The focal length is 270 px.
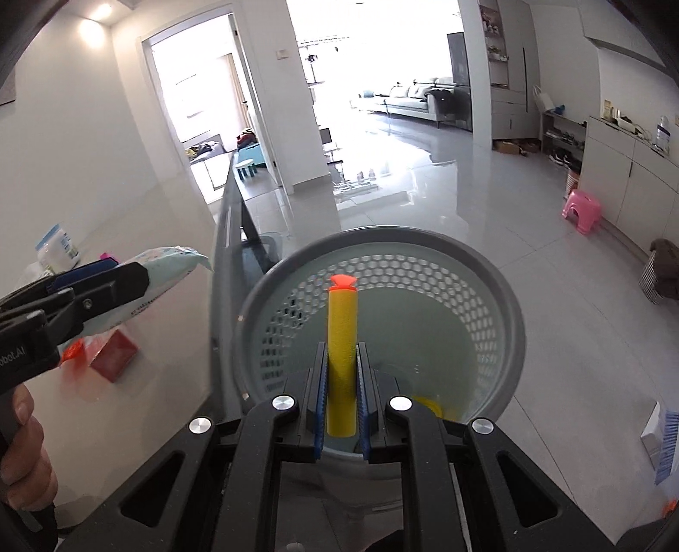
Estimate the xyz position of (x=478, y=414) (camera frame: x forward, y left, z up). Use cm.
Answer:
(13.9, -9.2, -9.0)

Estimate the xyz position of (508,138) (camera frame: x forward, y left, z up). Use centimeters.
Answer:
(260.3, -219.7, 184.1)

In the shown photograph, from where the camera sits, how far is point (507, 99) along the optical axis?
2253mm

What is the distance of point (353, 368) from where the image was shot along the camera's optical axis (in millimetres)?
108

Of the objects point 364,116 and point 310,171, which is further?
point 364,116

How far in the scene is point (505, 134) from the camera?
2563 millimetres

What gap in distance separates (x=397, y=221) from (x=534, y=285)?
971mm

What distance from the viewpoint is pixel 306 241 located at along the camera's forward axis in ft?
5.63

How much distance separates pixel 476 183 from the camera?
2.00 m

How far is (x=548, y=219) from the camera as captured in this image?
145.6 centimetres

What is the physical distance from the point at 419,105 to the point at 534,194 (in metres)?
3.07

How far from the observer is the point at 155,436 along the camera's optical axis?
13.9cm

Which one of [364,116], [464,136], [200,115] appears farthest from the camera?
[364,116]

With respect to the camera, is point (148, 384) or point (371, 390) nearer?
point (371, 390)

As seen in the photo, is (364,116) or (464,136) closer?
(464,136)

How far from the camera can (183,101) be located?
13.223 feet

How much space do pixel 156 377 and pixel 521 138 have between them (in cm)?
411.8

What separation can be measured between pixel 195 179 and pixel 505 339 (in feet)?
2.88

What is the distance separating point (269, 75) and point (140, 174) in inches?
52.45

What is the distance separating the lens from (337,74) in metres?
4.79

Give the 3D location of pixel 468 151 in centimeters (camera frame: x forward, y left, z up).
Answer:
(265.3, -153.3, 150.8)

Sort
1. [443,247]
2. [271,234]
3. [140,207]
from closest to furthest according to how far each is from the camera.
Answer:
[443,247]
[140,207]
[271,234]

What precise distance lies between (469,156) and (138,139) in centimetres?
331.5
